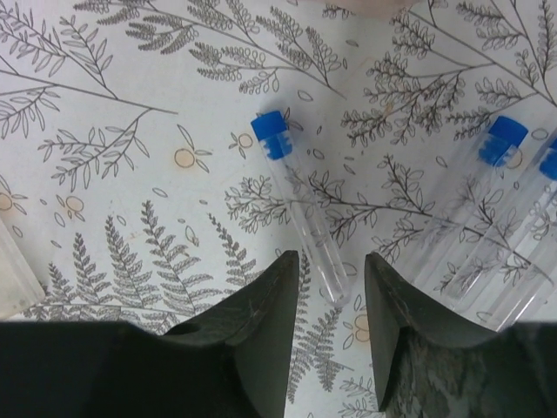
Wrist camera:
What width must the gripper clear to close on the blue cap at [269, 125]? Approx. 1.1 cm.
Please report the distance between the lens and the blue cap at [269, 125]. Approx. 14.4 cm.
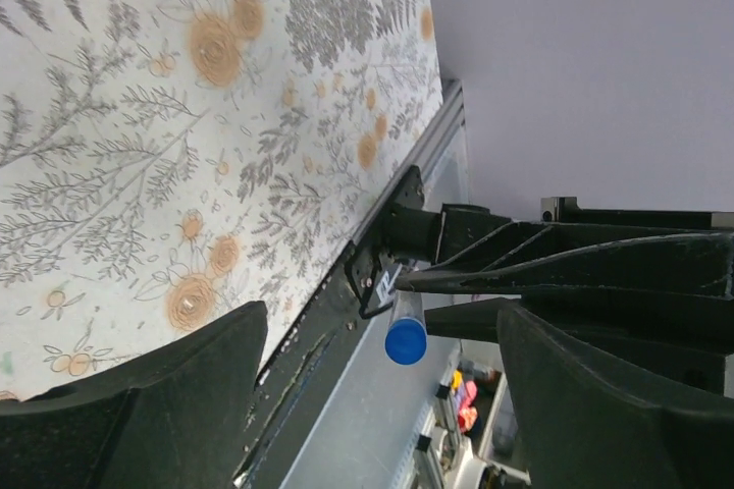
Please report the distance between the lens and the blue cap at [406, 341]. Approx. 13.6 cm.
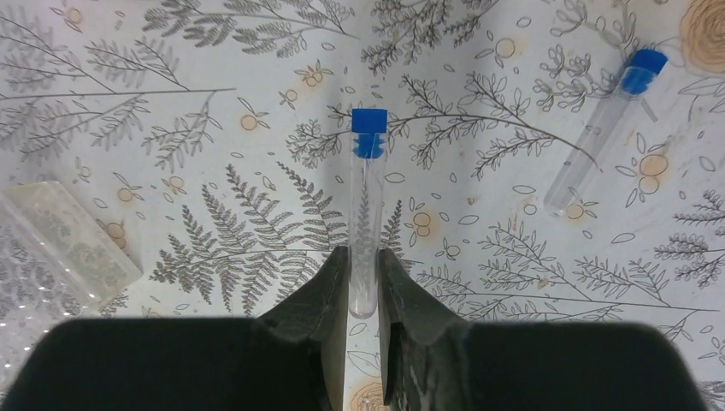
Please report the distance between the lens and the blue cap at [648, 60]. Approx. 16.8 cm.
